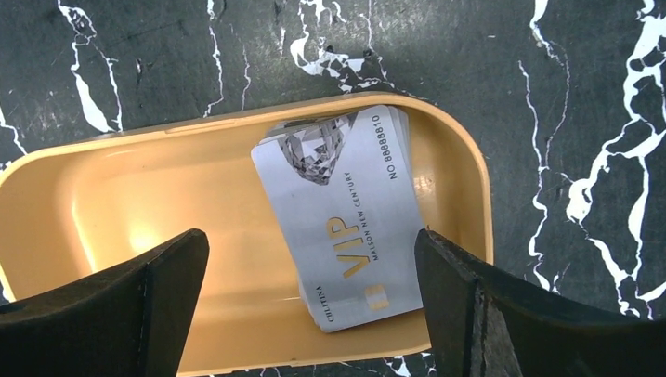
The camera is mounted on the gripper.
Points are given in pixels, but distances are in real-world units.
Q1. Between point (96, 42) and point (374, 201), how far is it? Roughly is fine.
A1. roughly 14 cm

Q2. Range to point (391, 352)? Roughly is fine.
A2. roughly 16 cm

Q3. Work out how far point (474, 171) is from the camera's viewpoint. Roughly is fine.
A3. roughly 14 cm

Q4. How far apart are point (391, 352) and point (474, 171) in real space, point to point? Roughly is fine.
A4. roughly 8 cm

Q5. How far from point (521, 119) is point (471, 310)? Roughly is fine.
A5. roughly 11 cm

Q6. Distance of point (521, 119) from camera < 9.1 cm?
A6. no

